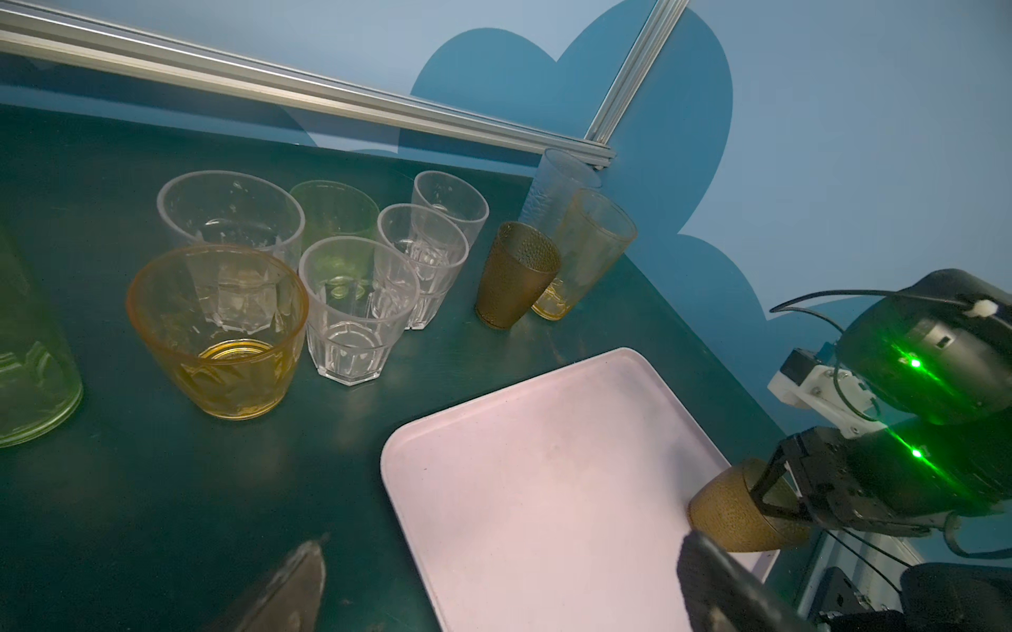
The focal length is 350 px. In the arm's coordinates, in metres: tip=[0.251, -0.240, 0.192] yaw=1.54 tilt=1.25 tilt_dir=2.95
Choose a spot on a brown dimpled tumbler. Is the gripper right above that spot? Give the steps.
Brown dimpled tumbler: at (522, 264)
Spot straight below the gripper: (373, 620)
Offset right in the picture: about 0.063 m
Offset up in the picture: about 0.252 m
Picture right, in the arm's axes = (cos(yaw), sin(yaw)) = (cos(1.54), sin(1.54)) = (0.031, 1.000)
Picture up, in the arm's axes = (-sin(yaw), cos(yaw)) = (-1.000, 0.031)
Move = offset right * picture right + offset up * picture up = 0.063 * (0.031, 1.000) + 0.252 * (-1.000, 0.031) = (-0.250, 0.071) m
New position = tip + move = (0.251, -0.240) + (-0.250, 0.071) = (0.001, -0.169) m
Length of the move = sqrt((-0.250)^2 + 0.071^2) = 0.260 m
Lined up (within 0.02 m)? 0.260 >= 0.02, so no
